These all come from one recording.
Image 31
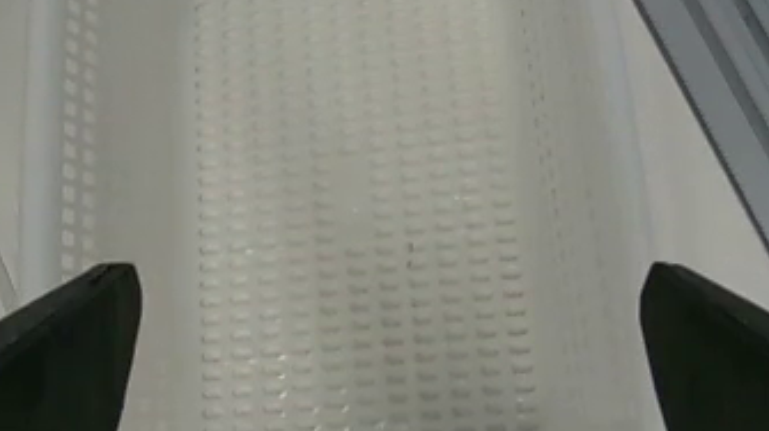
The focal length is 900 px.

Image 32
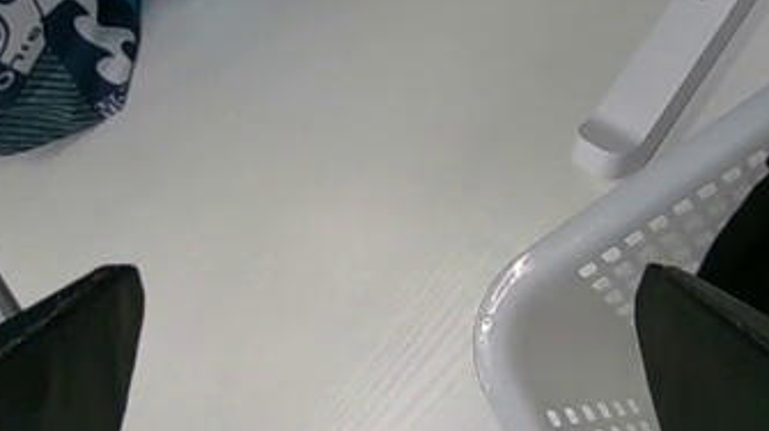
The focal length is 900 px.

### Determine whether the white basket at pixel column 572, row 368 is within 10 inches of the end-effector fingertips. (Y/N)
Y.

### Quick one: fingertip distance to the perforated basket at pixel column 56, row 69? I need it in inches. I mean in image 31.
12.2 inches.

